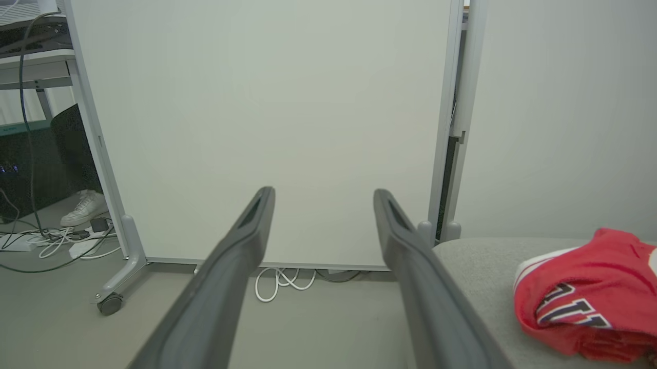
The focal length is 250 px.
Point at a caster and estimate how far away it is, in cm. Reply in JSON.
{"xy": [110, 304], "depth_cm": 72.8}
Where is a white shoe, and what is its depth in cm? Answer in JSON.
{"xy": [92, 205], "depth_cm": 134.9}
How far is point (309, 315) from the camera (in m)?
0.725
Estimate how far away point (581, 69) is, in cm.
55.1
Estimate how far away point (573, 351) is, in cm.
22.1
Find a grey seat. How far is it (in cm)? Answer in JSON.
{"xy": [480, 260], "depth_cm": 38.9}
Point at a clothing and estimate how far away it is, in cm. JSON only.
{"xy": [67, 126], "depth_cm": 116.3}
